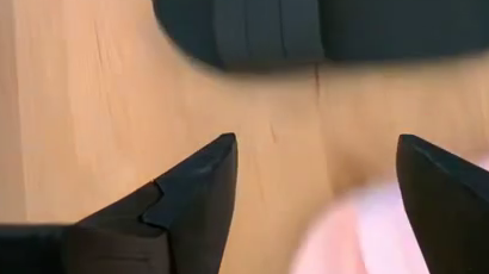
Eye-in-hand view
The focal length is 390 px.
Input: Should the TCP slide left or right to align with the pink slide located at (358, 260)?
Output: right
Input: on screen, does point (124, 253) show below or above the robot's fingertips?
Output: below
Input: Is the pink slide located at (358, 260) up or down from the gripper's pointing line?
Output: down
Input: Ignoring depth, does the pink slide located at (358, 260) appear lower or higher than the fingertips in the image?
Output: lower
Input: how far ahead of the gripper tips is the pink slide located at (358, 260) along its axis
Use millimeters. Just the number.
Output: 86
